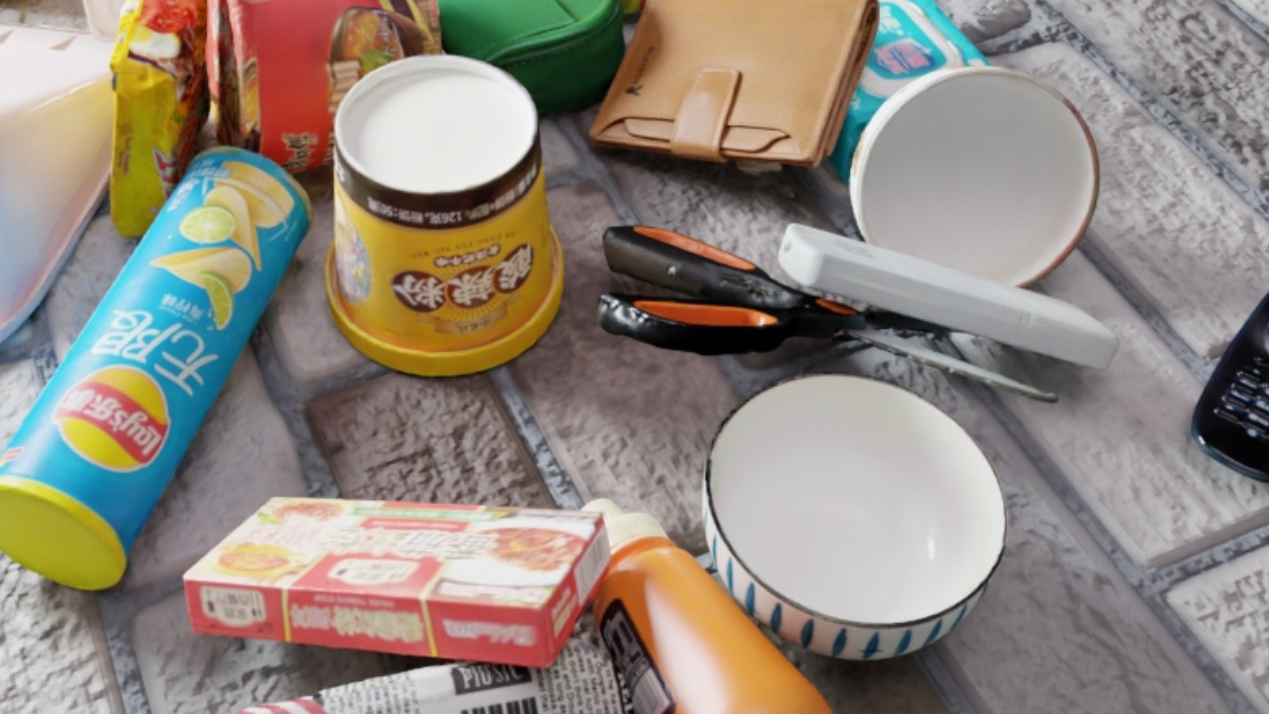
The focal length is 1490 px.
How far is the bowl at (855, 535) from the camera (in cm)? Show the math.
Edges: (703, 520), (1008, 521)
True size ≈ 12.3 cm
Apparent size = √((1008 - 703)² + (521 - 520)²) = 305 px
Depth = focal length · true size / apparent size = 1490 · 12.3 / 305 = 60.1 cm
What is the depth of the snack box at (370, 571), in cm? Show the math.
Edges: (187, 571), (594, 592)
True size ≈ 15.9 cm
Apparent size = √((594 - 187)² + (592 - 571)²) = 408 px
Depth = focal length · true size / apparent size = 1490 · 15.9 / 408 = 58.1 cm
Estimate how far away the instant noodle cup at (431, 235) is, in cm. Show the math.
Edges: (445, 55), (445, 376)
True size ≈ 15.2 cm
Apparent size = 376 - 55 = 321 px
Depth = focal length · true size / apparent size = 1490 · 15.2 / 321 = 70.6 cm
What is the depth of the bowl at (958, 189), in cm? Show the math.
Edges: (848, 181), (1099, 181)
True size ≈ 12.2 cm
Apparent size = 1099 - 848 = 251 px
Depth = focal length · true size / apparent size = 1490 · 12.2 / 251 = 72.4 cm
